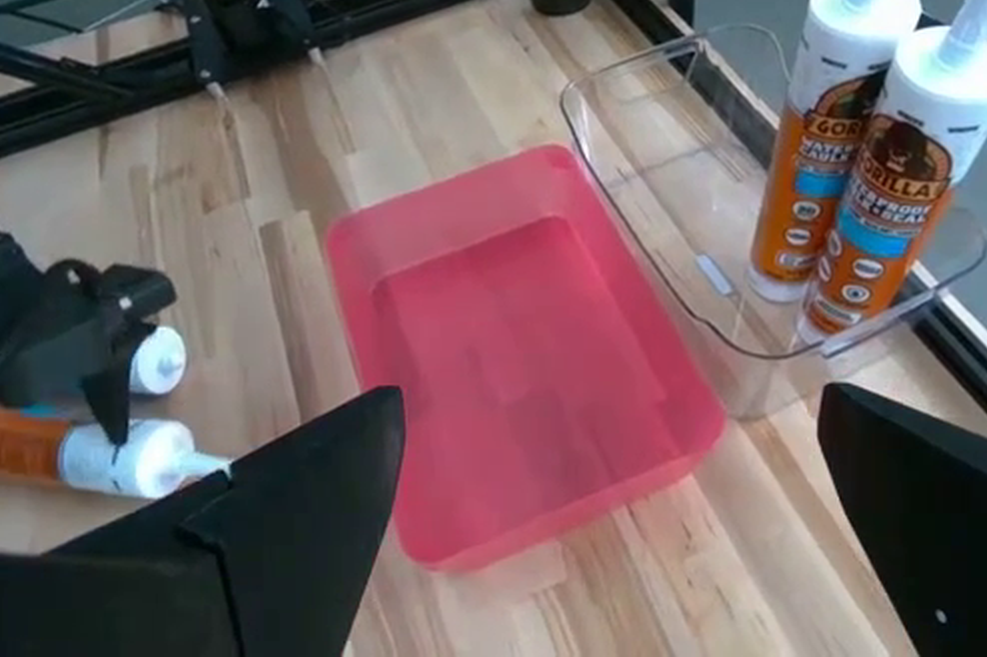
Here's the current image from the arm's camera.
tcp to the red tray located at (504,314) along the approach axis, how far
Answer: Roughly 352 millimeters.
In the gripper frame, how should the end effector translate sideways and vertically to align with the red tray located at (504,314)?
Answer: Left: 55 millimeters / down: 126 millimeters.
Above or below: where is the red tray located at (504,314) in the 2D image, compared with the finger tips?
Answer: Above.
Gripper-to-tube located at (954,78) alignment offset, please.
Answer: Right: 148 millimeters / up: 47 millimeters.
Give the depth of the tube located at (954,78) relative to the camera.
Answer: Roughly 262 millimeters.
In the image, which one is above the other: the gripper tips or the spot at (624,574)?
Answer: The gripper tips.
